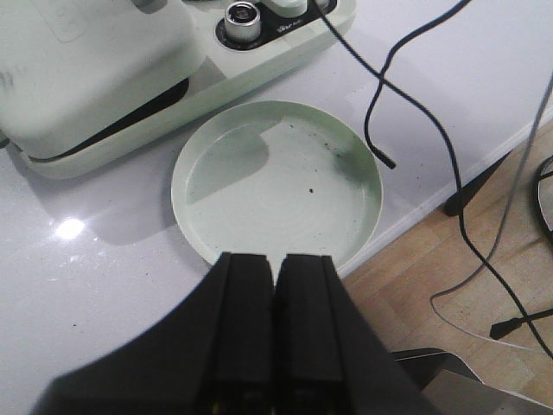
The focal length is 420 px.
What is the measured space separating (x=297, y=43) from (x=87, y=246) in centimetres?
26.0

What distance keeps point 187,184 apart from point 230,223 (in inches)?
2.10

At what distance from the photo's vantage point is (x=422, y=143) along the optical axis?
0.424 meters

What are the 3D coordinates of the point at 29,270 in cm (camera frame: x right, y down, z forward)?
(-20.0, 6.6, 34.5)

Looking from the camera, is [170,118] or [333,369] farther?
[170,118]

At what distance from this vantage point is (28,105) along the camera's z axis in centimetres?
29.8

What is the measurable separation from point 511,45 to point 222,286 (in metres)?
0.525

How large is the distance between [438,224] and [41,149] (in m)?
1.143

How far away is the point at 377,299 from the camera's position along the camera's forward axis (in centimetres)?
113.1

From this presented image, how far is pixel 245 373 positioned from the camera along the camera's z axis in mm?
71

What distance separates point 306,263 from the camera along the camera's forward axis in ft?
0.351

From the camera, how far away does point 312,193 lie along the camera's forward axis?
0.386 meters

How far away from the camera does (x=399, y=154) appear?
417mm

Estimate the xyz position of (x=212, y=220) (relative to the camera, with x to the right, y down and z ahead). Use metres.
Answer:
(-0.056, 0.028, 0.367)

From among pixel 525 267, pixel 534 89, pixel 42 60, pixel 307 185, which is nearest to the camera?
pixel 42 60

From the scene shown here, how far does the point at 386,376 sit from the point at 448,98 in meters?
0.434

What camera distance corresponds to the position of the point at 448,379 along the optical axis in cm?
82.4

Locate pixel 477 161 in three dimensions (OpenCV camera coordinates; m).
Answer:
(0.196, -0.027, 0.418)

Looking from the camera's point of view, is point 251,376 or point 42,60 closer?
point 251,376

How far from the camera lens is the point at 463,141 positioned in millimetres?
428

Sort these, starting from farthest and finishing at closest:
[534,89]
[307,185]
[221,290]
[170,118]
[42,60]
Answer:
[534,89] → [307,185] → [170,118] → [42,60] → [221,290]

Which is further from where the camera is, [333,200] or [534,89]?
[534,89]

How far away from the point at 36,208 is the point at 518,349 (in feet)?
3.840
